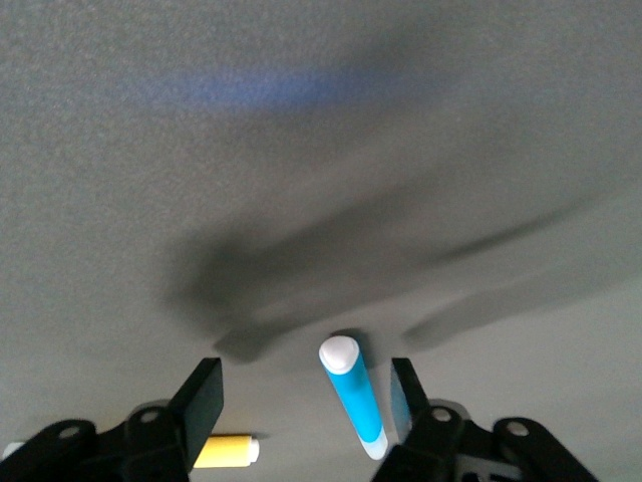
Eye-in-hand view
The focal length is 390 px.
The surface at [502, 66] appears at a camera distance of 78 mm.
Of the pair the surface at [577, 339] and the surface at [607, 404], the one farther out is the surface at [607, 404].
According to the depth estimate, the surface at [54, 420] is 187 mm from the camera.
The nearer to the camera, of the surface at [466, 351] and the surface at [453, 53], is the surface at [453, 53].
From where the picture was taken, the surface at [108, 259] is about 109 mm away.
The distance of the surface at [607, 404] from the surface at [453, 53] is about 257 mm.
